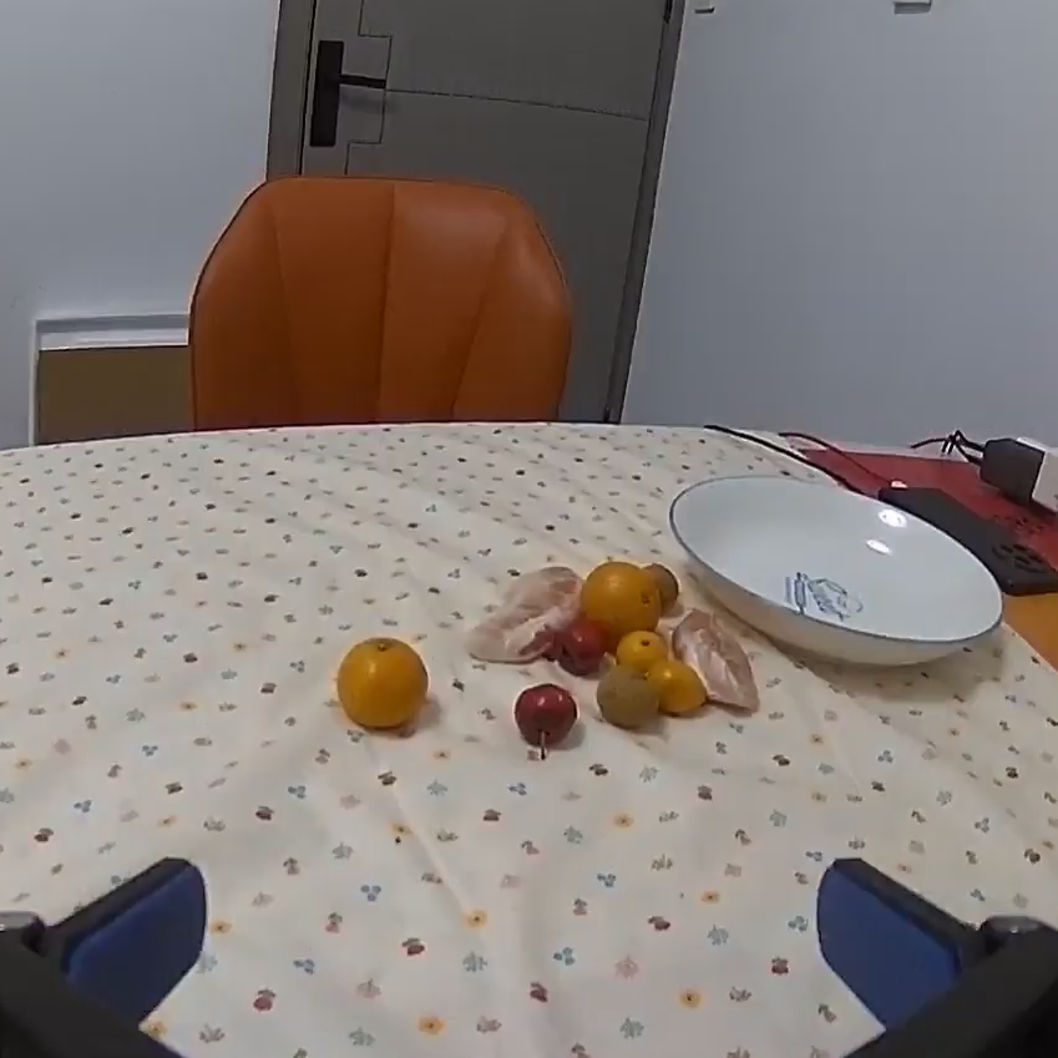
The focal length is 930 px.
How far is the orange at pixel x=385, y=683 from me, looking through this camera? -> I'd say 15.2 inches.
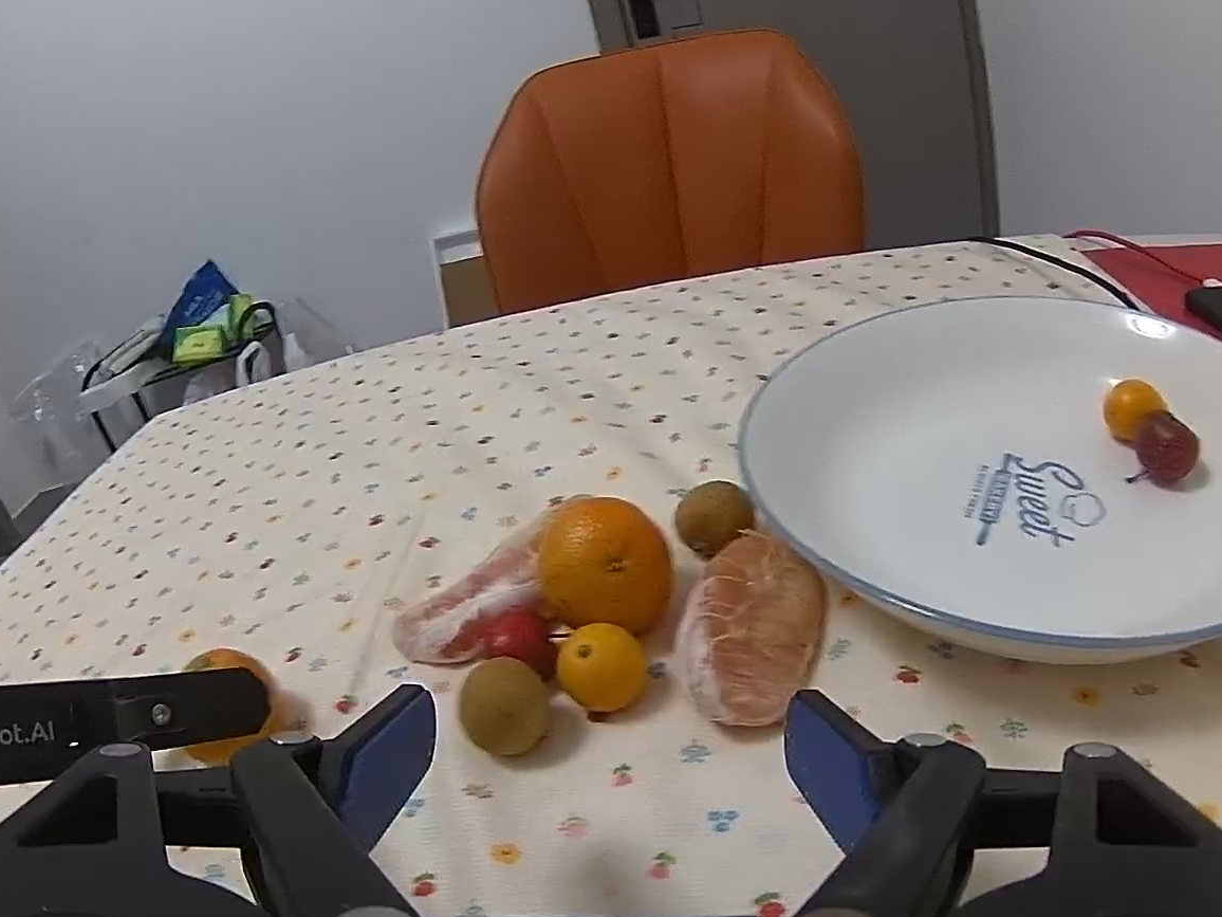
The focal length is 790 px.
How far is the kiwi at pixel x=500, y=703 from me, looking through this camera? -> I'd say 8.2 inches.
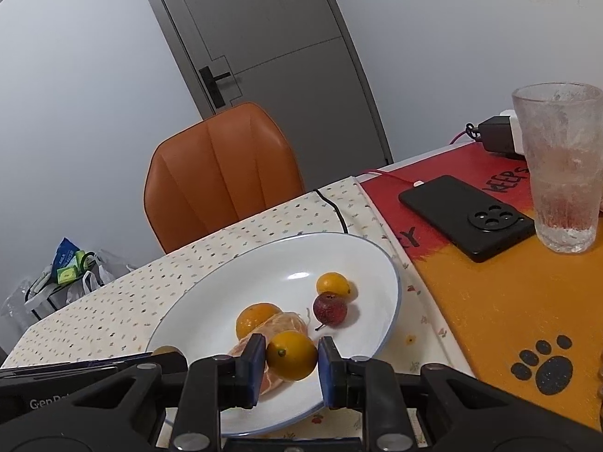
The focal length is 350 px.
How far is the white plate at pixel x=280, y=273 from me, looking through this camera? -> I'd say 12.8 inches.
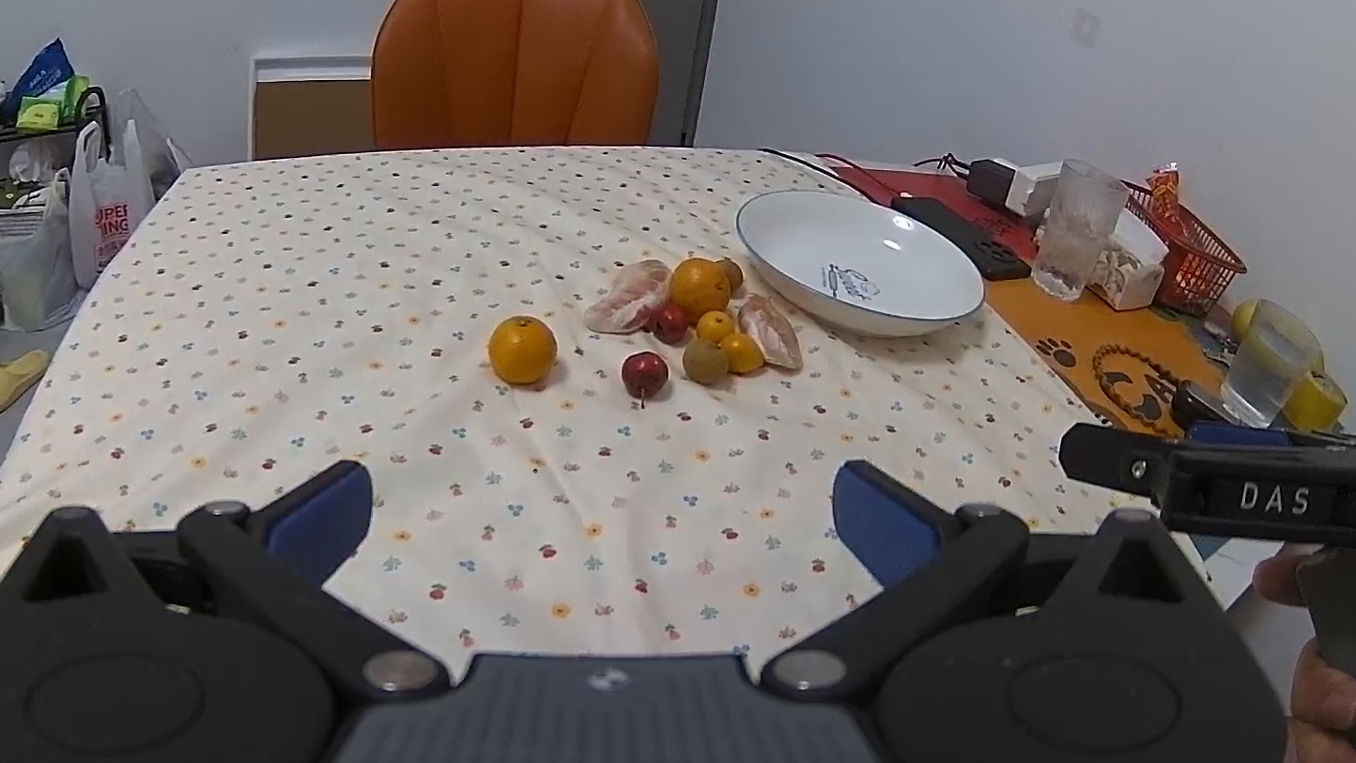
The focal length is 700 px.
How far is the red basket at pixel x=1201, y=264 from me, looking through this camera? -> I'd say 23.2 inches.
